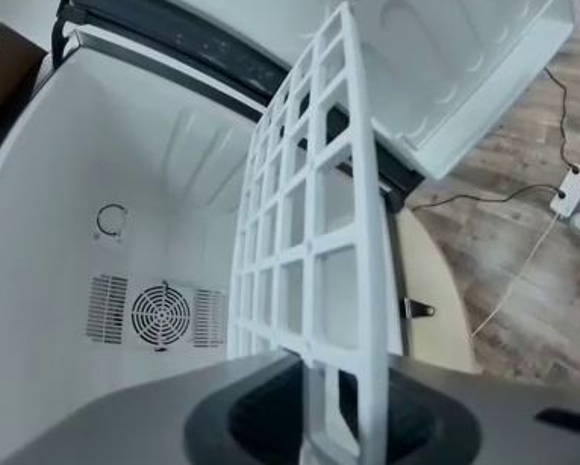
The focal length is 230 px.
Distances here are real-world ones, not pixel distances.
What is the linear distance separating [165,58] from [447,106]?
1.049 ft

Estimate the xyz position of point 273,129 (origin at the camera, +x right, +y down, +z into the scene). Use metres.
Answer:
(-0.014, -0.076, 0.163)

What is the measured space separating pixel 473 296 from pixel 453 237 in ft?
0.97

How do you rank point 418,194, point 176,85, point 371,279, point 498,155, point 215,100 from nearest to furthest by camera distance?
point 371,279 → point 176,85 → point 215,100 → point 498,155 → point 418,194

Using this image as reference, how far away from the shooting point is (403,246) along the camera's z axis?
34.5 cm

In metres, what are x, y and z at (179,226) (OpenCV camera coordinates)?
(-0.177, -0.010, 0.358)

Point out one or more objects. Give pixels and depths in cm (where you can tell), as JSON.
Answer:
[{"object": "round vent", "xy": [159, 314], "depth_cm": 29.7}, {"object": "shelf", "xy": [315, 226], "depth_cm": 10.0}, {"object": "power strip", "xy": [574, 188]}]

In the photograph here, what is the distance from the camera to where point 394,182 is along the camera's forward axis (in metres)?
0.32

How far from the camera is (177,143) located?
0.24 meters

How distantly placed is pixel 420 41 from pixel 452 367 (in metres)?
0.41

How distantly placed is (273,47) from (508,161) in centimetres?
117.8

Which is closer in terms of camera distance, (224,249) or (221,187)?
(221,187)

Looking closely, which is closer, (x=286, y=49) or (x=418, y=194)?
(x=286, y=49)

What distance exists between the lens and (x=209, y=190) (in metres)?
0.33

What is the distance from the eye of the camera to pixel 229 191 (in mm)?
331

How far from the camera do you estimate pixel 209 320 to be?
13.55 inches

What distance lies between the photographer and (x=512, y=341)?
0.59 m

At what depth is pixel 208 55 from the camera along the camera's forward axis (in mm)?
154
